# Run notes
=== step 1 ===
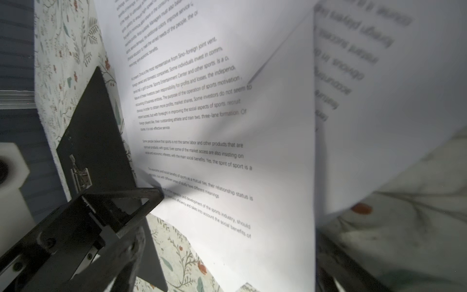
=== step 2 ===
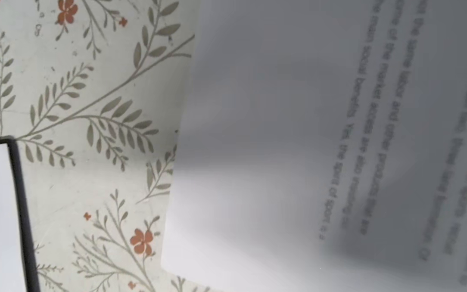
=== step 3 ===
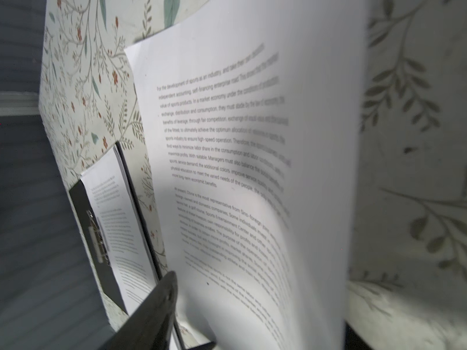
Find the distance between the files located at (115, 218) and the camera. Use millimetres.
Around 329 mm
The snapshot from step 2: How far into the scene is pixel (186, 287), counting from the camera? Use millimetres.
Around 133 mm
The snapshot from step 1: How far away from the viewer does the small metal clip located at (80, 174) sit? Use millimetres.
Around 365 mm
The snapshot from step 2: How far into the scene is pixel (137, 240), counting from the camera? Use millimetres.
Around 135 mm
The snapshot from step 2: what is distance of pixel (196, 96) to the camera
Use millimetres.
Around 125 mm
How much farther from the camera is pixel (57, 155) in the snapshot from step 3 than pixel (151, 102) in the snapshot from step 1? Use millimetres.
430 mm
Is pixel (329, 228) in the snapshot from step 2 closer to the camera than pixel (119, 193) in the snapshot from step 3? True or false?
True
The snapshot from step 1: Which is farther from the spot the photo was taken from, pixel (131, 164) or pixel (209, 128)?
Pixel (131, 164)
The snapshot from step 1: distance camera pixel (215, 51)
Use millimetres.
Around 109 mm
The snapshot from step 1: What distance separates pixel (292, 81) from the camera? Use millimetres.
Around 85 mm
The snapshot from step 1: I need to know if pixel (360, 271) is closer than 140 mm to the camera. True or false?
True
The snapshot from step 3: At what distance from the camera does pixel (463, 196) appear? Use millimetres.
Around 64 mm
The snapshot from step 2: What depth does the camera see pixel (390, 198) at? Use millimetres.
Around 119 mm
